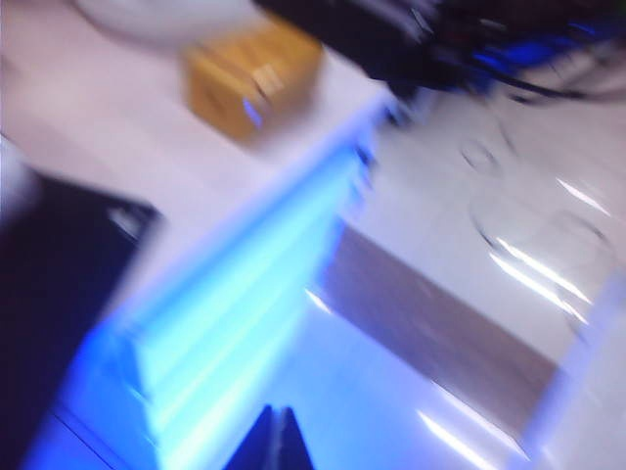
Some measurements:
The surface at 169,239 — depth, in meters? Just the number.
0.361
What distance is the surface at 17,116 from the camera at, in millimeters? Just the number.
402
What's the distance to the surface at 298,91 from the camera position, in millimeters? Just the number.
459
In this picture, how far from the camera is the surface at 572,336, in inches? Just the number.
55.7
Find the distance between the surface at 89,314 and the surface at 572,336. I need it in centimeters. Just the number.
148.7
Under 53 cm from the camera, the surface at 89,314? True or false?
True
